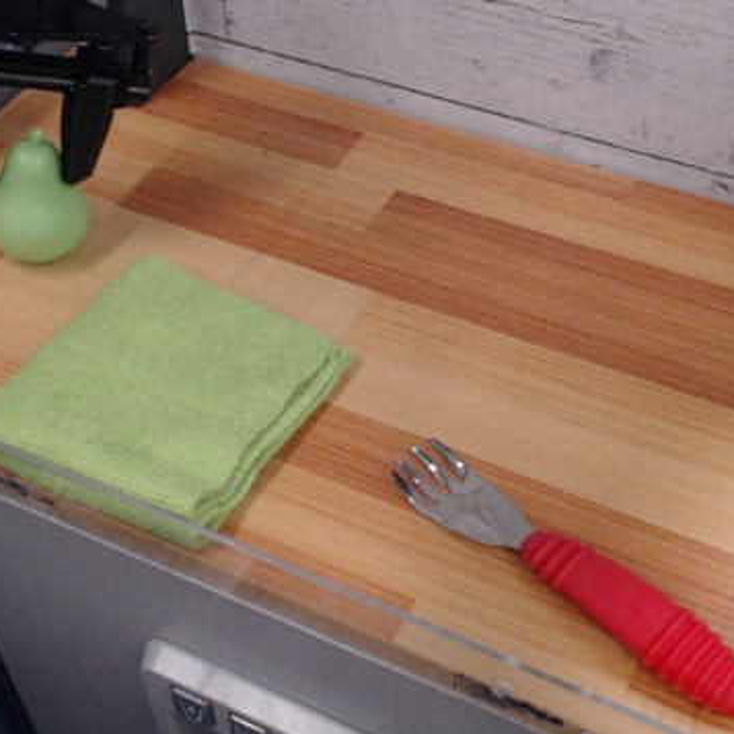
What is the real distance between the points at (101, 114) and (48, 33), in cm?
3.6
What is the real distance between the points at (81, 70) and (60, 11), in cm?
2.2
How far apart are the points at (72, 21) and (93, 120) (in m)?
0.037
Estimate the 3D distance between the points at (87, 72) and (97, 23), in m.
0.019
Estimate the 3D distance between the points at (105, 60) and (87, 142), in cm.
3.3
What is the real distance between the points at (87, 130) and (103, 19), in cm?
4.2
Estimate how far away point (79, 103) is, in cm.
46.7
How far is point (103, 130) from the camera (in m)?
0.477
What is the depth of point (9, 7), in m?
0.439
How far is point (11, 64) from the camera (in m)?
0.461
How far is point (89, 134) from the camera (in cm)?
47.7
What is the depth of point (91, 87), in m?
0.463
